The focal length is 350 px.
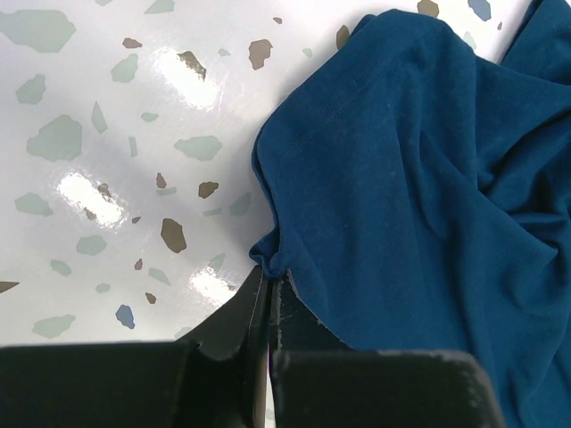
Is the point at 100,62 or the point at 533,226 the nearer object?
the point at 100,62

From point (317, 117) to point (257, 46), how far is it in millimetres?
50

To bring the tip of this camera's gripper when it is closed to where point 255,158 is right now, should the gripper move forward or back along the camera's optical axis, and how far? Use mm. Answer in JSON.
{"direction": "forward", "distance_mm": 53}

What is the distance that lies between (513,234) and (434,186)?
0.061 metres

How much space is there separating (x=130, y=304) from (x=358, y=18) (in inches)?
8.39

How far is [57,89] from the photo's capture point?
0.560ft

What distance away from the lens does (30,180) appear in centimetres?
17.6

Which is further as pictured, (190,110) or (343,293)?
(343,293)

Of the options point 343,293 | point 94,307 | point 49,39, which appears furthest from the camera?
point 343,293

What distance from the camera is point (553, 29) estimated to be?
0.743 feet

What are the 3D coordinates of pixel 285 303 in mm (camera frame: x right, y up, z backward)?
(-2, -25, -100)

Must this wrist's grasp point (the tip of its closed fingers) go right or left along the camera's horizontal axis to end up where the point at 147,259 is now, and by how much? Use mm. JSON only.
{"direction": "left", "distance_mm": 74}

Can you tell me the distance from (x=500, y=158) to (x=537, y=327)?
0.133 metres

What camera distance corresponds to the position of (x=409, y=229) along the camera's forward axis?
0.226m

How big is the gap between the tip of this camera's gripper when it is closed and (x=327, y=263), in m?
0.078

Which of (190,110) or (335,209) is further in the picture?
(335,209)

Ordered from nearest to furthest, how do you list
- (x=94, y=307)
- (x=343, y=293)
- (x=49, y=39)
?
(x=49, y=39) → (x=94, y=307) → (x=343, y=293)

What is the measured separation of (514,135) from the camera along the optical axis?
215 millimetres

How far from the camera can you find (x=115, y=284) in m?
0.197

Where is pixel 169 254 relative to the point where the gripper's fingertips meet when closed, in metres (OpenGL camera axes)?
(-0.062, 0.003, -0.053)

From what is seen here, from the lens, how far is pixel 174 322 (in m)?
0.210

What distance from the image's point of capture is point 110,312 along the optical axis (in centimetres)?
19.9

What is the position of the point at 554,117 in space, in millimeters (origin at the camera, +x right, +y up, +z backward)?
(164, 62, -215)

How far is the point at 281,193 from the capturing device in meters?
0.204

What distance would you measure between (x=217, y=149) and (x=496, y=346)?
255 mm

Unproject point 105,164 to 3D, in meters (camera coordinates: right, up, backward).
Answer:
(-0.098, 0.028, -0.183)

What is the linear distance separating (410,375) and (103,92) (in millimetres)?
196
